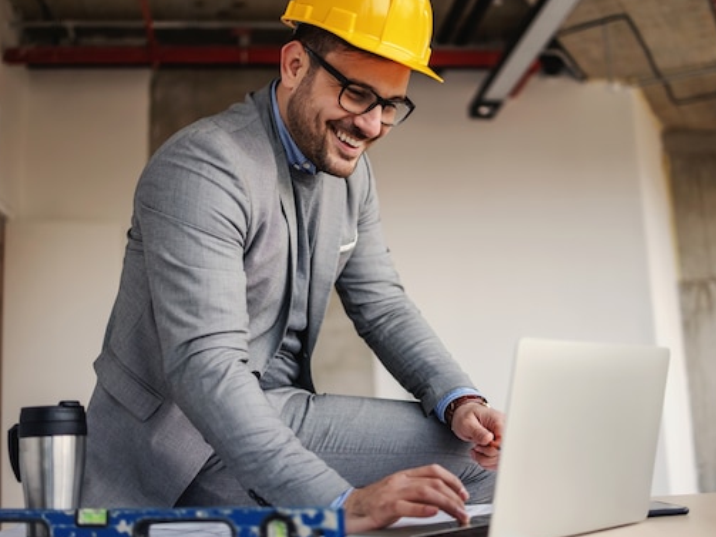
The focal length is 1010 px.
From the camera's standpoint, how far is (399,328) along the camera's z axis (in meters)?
1.86

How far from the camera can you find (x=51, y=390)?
5.21 meters

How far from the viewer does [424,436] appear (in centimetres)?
170

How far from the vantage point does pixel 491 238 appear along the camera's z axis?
5834 mm

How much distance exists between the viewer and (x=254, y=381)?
4.33 ft

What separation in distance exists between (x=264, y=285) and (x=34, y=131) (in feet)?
14.8

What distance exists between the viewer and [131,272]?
1604 millimetres

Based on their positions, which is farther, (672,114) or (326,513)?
(672,114)

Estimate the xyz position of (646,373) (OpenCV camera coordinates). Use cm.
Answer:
(34, 12, 119)

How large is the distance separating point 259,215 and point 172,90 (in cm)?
454

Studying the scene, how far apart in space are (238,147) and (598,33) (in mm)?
3971

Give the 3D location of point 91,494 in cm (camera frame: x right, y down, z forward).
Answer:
(-41, 35, 155)

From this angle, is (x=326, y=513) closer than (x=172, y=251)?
Yes

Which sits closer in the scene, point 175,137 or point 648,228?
point 175,137

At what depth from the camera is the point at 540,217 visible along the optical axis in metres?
5.87

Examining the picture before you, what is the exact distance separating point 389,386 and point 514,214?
1.25 metres

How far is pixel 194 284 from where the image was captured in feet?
4.54

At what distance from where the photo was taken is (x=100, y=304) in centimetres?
537

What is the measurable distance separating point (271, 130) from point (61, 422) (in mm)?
629

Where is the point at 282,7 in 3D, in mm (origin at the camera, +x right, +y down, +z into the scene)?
(-430, -1488, 5772)

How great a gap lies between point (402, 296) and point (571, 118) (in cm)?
435

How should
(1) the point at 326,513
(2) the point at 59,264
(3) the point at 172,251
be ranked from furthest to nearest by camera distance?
(2) the point at 59,264
(3) the point at 172,251
(1) the point at 326,513

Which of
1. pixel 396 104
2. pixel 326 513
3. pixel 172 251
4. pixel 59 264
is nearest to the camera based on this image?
pixel 326 513
